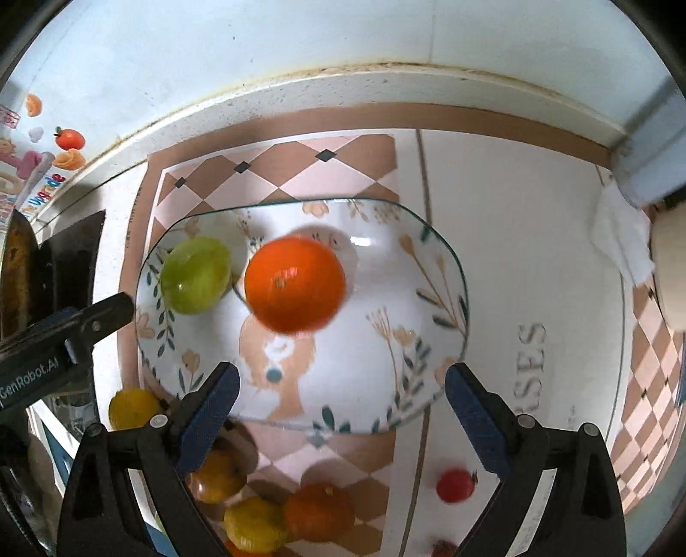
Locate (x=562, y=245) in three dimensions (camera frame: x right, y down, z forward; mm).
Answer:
(196, -41, 170)

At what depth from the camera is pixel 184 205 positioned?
9.02 inches

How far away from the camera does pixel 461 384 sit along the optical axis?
9.0 centimetres

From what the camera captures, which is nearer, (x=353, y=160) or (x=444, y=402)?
(x=444, y=402)

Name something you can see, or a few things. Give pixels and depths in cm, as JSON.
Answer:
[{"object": "glossy round orange fruit", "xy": [295, 283], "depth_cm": 14.3}, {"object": "floral plate", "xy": [428, 274], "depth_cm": 17.1}, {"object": "smooth waxy green fruit", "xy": [195, 275], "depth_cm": 16.0}]

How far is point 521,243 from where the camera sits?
0.178 metres

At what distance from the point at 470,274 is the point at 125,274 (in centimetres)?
35.5

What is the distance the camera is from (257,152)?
222mm

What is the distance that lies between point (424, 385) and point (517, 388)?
0.089 m

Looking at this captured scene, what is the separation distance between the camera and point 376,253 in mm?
185

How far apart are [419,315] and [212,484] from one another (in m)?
0.204

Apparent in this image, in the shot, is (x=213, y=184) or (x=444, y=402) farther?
(x=213, y=184)

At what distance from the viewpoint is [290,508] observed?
0.143 metres

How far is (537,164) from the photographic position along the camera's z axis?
0.591 feet

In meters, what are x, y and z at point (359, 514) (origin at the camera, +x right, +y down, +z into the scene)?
(0.017, 0.199, 0.172)

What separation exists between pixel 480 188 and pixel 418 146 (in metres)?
0.065

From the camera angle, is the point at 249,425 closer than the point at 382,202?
No

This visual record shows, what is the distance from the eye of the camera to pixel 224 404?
91 mm
